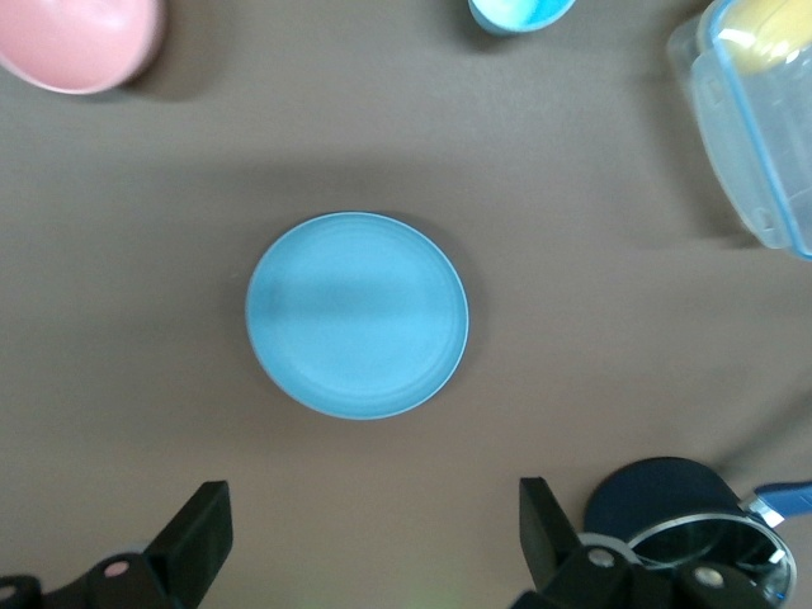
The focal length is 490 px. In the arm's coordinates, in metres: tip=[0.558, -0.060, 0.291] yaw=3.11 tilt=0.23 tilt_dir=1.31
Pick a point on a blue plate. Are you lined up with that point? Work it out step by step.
Blue plate: at (357, 307)
Spot straight below the gripper: (410, 262)
Error right in the picture ≈ -0.051 m
Error up in the picture ≈ -0.044 m
Picture right, in the arm's axes = (cos(yaw), sin(yaw)) = (cos(3.11), sin(3.11)) = (-1.000, 0.032)
Picture up, in the arm's axes = (-sin(yaw), cos(yaw)) = (-0.032, -1.000)
Move = error right × picture right + error up × picture up = -0.051 × (-1.000, 0.032) + (-0.044) × (-0.032, -1.000) = (0.052, 0.042) m
Goal = tip + move = (0.558, -0.060) + (0.052, 0.042) = (0.610, -0.018) m
Distance to move = √(0.052² + 0.042²) = 0.067 m
Lined up (within 0.02 m)? 0.067 ≥ 0.02, so no
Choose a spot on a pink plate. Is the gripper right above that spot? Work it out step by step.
Pink plate: at (80, 47)
Spot straight below the gripper: (410, 262)
Error right in the picture ≈ -0.256 m
Error up in the picture ≈ 0.176 m
Picture right, in the arm's axes = (cos(yaw), sin(yaw)) = (cos(3.11), sin(3.11)) = (-1.000, 0.032)
Picture up, in the arm's axes = (-sin(yaw), cos(yaw)) = (-0.032, -1.000)
Move = error right × picture right + error up × picture up = -0.256 × (-1.000, 0.032) + 0.176 × (-0.032, -1.000) = (0.250, -0.184) m
Goal = tip + move = (0.558, -0.060) + (0.250, -0.184) = (0.808, -0.244) m
Distance to move = √(0.250² + (-0.184)²) = 0.310 m
Lined up (within 0.02 m)? 0.310 ≥ 0.02, so no
